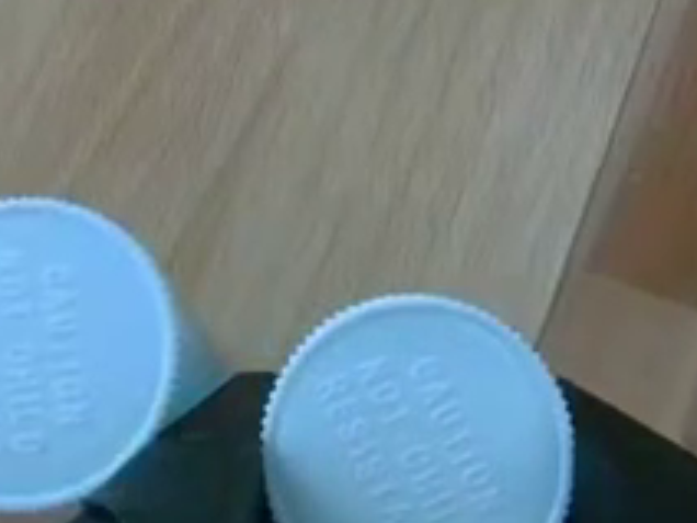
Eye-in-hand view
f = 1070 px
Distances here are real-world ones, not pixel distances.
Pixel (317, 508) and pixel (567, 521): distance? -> approximately 0.8 in
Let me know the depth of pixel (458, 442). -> approximately 3.4 in
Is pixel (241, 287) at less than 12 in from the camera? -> yes
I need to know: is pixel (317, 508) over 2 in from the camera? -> yes
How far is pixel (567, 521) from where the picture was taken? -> approximately 3.5 in
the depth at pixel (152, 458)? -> approximately 3.3 in
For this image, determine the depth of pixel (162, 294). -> approximately 3.5 in
